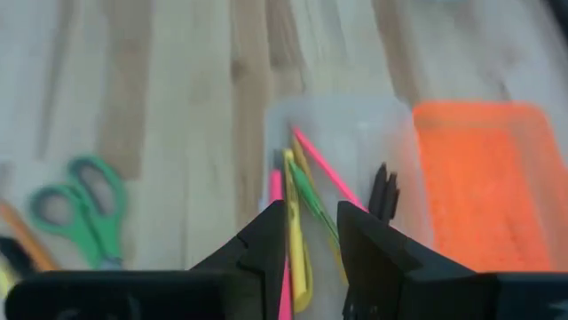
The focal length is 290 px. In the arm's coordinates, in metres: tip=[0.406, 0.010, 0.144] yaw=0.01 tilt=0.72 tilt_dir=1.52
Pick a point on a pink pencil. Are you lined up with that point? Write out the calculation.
Pink pencil: at (275, 181)
Where the gripper would land, going straight down: (288, 245)
Gap right in the picture: about -0.011 m
Gap up in the picture: about 0.051 m
Picture right, in the arm's axes = (cos(yaw), sin(yaw)) = (cos(0.01), sin(0.01)) = (1.000, 0.010)
Picture up, in the arm's axes = (-sin(yaw), cos(yaw)) = (-0.010, 1.000)
Move = gap right * picture right + gap up * picture up = -0.011 * (1.000, 0.010) + 0.051 * (-0.010, 1.000) = (-0.012, 0.051) m
Goal = tip + move = (0.406, 0.010) + (-0.012, 0.051) = (0.394, 0.061) m
Distance to move = sqrt((-0.012)^2 + 0.051^2) = 0.052 m
Lined up (within 0.02 m)? 0.052 >= 0.02, so no
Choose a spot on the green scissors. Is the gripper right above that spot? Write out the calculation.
Green scissors: at (91, 228)
Where the gripper would land, going straight down: (288, 245)
Gap right in the picture: about -0.169 m
Gap up in the picture: about 0.013 m
Picture right, in the arm's axes = (cos(yaw), sin(yaw)) = (cos(0.01), sin(0.01)) = (1.000, 0.010)
Picture up, in the arm's axes = (-sin(yaw), cos(yaw)) = (-0.010, 1.000)
Move = gap right * picture right + gap up * picture up = -0.169 * (1.000, 0.010) + 0.013 * (-0.010, 1.000) = (-0.169, 0.011) m
Goal = tip + move = (0.406, 0.010) + (-0.169, 0.011) = (0.237, 0.021) m
Distance to move = sqrt((-0.169)^2 + 0.011^2) = 0.169 m
Lined up (within 0.02 m)? 0.169 >= 0.02, so no
